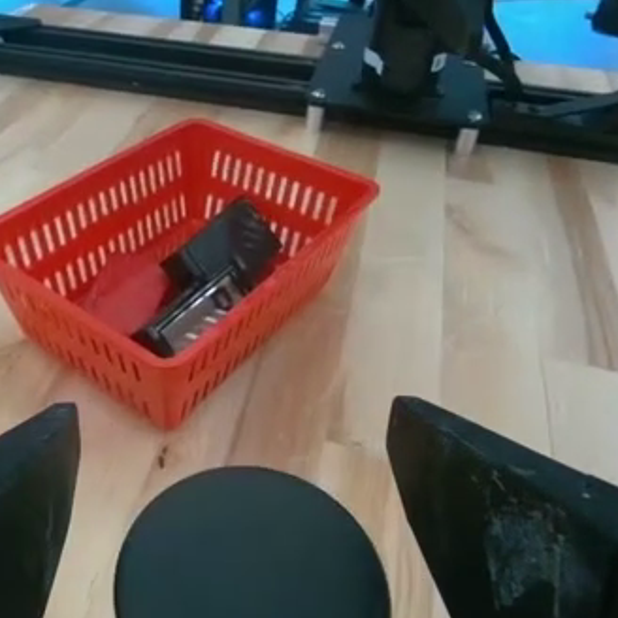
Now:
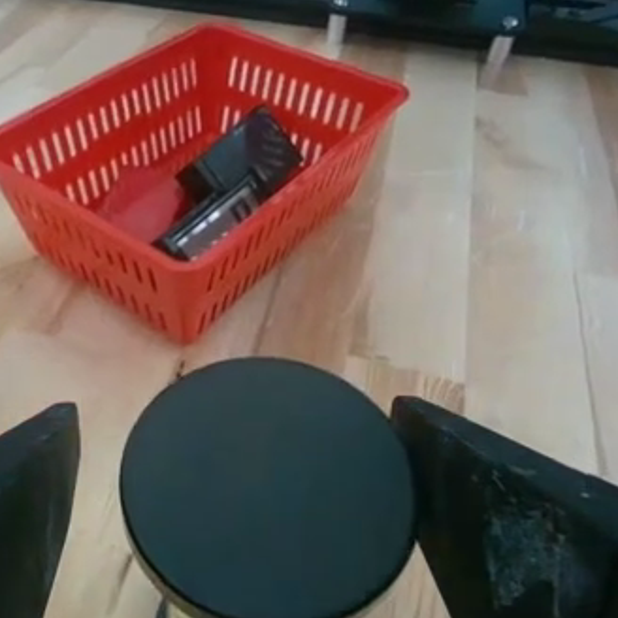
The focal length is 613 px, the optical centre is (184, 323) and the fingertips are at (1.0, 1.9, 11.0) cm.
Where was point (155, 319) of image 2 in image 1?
[139, 406]
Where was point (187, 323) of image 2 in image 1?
[169, 410]
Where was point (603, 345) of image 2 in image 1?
[568, 430]
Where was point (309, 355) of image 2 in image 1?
[288, 442]
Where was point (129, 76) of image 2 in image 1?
[116, 169]
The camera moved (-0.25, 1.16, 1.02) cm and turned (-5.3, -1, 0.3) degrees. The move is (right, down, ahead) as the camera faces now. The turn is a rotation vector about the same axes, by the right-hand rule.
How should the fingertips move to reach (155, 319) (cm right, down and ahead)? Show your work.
Match in image 1: (139, 406)
Lens distortion: small
Without the rotation = (139, 406) rotated by (5.3, 1, -0.3) degrees = (150, 349)
Disparity in y = 349 − 319 = 30 px
Pixels from centre = 349 − 323 = 26 px
Depth = (focal length × move down − pixels from centre × move ahead) ÷ disparity = (613 × 1.16 − 26 × 1.02) ÷ 30 = (711.08 − 26.52) ÷ 30 = 684.56 ÷ 30 = 22.8 cm
Right of the camera = (x − centre x) × depth ÷ focal length = (155 − 184) × 22.8 ÷ 613 = -1.1 cm
Down from the camera = (y − centre y) × depth ÷ focal length = (319 − 323) × 22.8 ÷ 613 = -0.1 cm
Offset = (right, down, depth) − fingertips = (-1.1, -0.1, 22.8) − (1.0, 1.9, 11.0) = (-2.1, -2.0, 11.8) cm
Between the fingers? no
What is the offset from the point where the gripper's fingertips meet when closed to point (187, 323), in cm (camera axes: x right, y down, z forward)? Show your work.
Match in image 1: (169, 410)
Lens distortion: small
Without the rotation = (169, 410) rotated by (5.3, 1, -0.3) degrees = (180, 353)
Disparity in y = 353 − 323 = 30 px
Pixels from centre = 353 − 323 = 30 px
Depth = (focal length × move down − pixels from centre × move ahead) ÷ disparity = (613 × 1.16 − 30 × 1.02) ÷ 30 = (711.08 − 30.6) ÷ 30 = 680.48 ÷ 30 = 22.7 cm
Right of the camera = (x − centre x) × depth ÷ focal length = (187 − 184) × 22.7 ÷ 613 = 0.1 cm
Down from the camera = (y − centre y) × depth ÷ focal length = (323 − 323) × 22.7 ÷ 613 = 0.0 cm
Offset = (right, down, depth) − fingertips = (0.1, 0.0, 22.7) − (1.0, 1.9, 11.0) = (-0.9, -1.9, 11.7) cm
Between the fingers? no
